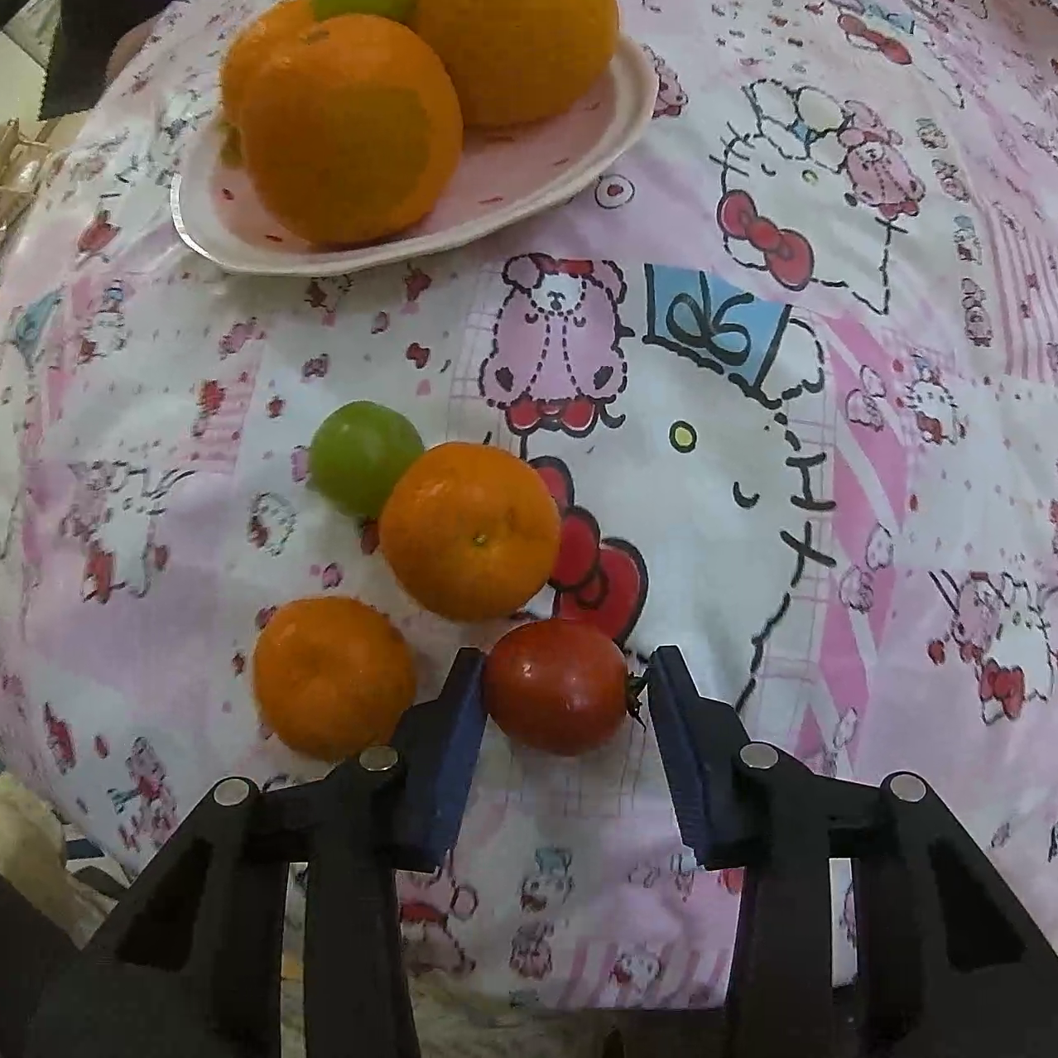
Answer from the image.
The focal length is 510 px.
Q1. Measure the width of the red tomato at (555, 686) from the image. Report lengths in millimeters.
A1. 33 mm

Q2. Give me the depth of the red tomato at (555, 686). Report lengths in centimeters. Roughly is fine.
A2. 11 cm

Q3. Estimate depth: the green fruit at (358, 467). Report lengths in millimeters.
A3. 125 mm

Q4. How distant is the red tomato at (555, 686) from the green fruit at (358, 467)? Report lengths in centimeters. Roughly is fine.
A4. 7 cm

